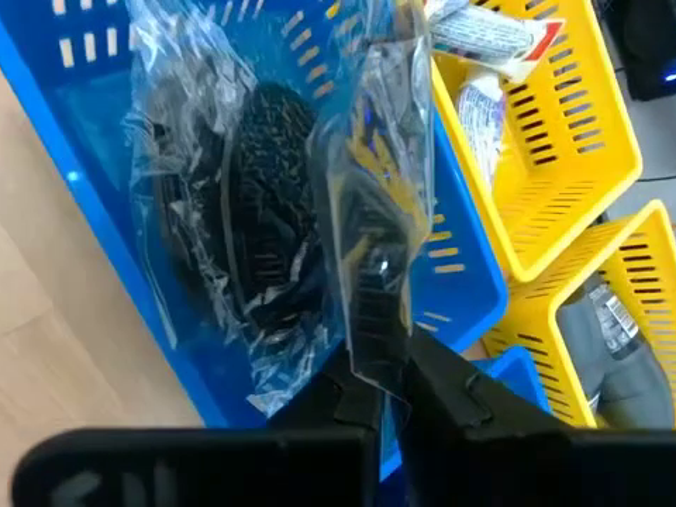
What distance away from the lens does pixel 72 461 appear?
3.4 centimetres

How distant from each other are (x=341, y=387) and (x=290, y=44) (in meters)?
0.153

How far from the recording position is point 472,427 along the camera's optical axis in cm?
5.7

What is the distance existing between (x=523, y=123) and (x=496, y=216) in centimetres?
10.7

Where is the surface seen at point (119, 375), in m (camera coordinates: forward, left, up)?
(0.154, 0.075, -0.041)

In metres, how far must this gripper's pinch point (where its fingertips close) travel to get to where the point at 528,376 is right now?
0.094

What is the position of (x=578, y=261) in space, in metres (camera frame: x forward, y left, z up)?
(0.206, -0.109, -0.003)

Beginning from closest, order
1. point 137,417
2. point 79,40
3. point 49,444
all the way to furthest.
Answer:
1. point 49,444
2. point 79,40
3. point 137,417

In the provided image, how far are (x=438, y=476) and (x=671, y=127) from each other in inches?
102.49

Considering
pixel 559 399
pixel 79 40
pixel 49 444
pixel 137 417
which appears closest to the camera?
pixel 49 444

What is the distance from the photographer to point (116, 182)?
0.509 ft

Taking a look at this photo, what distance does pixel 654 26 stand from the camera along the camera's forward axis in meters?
1.781

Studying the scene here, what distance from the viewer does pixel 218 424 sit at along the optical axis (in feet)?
0.378

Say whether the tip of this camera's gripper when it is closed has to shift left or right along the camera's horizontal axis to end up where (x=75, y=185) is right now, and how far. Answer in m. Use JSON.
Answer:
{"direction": "left", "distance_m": 0.068}

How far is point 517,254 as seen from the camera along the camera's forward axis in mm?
190

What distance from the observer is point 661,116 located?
2.041 m

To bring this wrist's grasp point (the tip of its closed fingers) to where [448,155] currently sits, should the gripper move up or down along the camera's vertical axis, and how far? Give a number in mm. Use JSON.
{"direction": "up", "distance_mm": 53}

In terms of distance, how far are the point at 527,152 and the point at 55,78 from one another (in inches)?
8.86

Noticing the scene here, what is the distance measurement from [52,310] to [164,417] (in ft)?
0.172

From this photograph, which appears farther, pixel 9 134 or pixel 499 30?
pixel 499 30

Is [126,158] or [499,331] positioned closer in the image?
[126,158]

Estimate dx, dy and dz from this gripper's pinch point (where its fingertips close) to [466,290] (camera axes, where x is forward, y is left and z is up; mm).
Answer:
(66, -40, 5)

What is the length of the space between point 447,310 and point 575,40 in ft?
0.485

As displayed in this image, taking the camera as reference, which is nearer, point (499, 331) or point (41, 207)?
point (41, 207)

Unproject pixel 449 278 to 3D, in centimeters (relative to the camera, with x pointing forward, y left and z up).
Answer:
(18.0, -4.4, -1.0)

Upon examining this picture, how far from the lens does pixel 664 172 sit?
2030 mm

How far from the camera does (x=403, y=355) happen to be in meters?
0.082
